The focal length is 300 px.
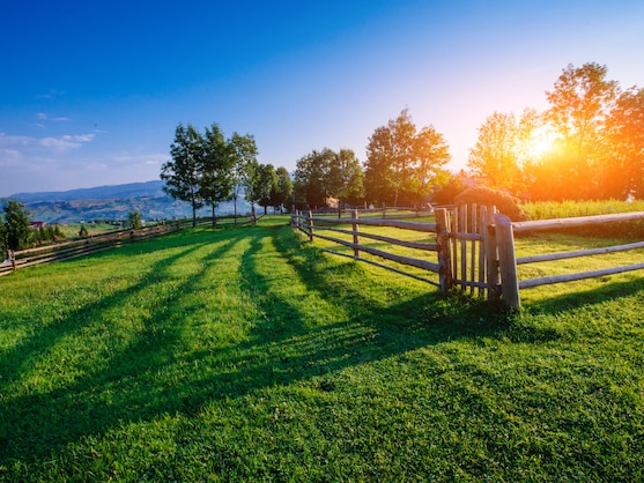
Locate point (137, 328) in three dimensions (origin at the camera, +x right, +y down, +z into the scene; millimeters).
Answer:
(-3386, 1595, 5397)

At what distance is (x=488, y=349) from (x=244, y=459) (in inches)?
127

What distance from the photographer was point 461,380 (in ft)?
11.2

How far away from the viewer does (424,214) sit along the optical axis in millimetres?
36146

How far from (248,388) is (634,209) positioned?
852 inches

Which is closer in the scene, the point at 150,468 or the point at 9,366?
the point at 150,468

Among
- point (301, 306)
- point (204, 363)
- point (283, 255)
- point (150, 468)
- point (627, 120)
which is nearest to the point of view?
point (150, 468)

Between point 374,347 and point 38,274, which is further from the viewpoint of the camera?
point 38,274

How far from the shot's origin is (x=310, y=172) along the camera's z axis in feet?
191

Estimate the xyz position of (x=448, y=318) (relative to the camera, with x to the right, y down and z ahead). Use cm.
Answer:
(209, 128, 505)

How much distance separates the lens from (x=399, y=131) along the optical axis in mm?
39749

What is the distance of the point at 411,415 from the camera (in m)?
2.94

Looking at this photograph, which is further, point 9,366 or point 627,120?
point 627,120

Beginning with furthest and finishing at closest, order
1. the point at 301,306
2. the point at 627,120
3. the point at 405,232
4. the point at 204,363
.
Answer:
the point at 627,120
the point at 405,232
the point at 301,306
the point at 204,363

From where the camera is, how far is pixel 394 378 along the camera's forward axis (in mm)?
3537

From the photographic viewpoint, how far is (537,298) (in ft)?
17.4

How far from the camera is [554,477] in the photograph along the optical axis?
2259 millimetres

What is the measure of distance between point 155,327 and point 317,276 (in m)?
4.25

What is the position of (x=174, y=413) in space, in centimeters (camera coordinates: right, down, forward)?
(-157, 182, 313)

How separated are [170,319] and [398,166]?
3929 centimetres

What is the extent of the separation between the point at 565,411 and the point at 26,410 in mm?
5653

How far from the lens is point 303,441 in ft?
8.82

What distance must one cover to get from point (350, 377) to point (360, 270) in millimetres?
4791
